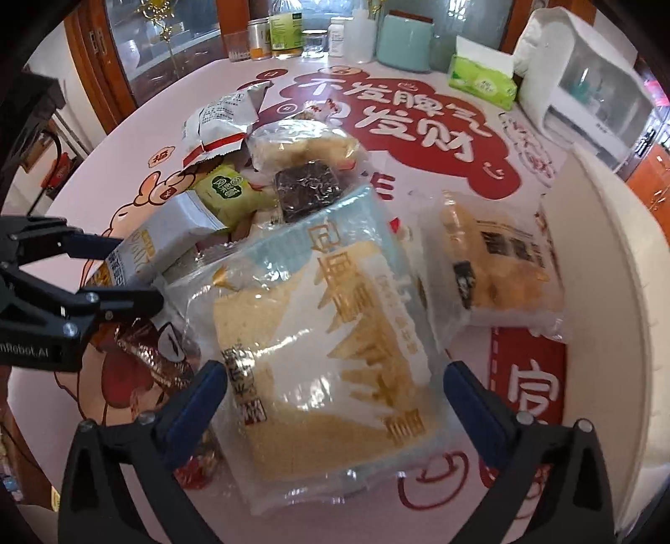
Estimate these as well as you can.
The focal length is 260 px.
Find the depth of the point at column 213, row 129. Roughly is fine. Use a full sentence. The camera sees the point at column 213, row 129 at a depth of 6 inches.
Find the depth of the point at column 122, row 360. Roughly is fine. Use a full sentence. The camera sees the point at column 122, row 360 at a depth of 5 inches.
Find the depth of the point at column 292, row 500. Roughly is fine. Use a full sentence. The camera sees the point at column 292, row 500 at a depth of 4 inches.
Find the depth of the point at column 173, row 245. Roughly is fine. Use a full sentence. The camera sees the point at column 173, row 245 at a depth of 5 inches.
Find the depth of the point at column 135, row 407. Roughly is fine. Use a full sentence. The camera sees the point at column 135, row 407 at a depth of 5 inches.
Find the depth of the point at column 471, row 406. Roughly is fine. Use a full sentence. The camera sees the point at column 471, row 406 at a depth of 3 inches.
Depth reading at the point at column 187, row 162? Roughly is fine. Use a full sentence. From the viewpoint of this photo, the point at column 187, row 162 is 8 inches away.
